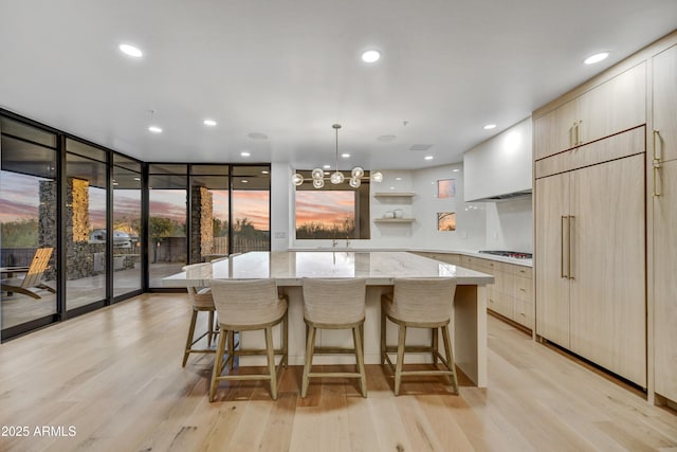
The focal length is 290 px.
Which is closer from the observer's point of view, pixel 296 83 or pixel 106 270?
pixel 296 83

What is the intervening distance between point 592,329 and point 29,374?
4985 mm

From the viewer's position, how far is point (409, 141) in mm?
4391

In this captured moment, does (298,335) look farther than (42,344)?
No

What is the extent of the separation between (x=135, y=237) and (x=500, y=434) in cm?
625

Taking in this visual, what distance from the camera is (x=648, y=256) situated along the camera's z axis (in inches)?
84.0

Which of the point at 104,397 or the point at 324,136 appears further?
the point at 324,136

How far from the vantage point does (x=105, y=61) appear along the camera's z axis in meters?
2.28

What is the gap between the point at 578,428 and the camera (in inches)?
72.6

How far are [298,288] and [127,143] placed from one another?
3942 millimetres

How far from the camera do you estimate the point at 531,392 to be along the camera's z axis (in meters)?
2.26

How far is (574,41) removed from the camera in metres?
2.07

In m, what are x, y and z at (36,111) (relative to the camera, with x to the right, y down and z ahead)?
(-3.39, -1.28, 3.27)

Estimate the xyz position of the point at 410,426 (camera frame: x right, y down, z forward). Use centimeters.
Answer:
(46, 128, 186)

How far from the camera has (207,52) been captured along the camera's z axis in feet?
7.12

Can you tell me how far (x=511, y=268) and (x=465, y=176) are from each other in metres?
1.86

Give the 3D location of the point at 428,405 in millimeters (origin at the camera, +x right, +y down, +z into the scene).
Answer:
(645, 1282, 2076)

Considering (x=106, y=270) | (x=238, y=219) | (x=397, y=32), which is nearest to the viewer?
(x=397, y=32)

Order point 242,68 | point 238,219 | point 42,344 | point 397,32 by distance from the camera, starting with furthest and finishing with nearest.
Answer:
point 238,219
point 42,344
point 242,68
point 397,32

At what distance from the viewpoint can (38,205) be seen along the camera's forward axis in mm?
3707

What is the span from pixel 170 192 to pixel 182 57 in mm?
4272

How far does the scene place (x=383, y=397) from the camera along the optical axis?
2.18m

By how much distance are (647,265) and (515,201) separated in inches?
94.1
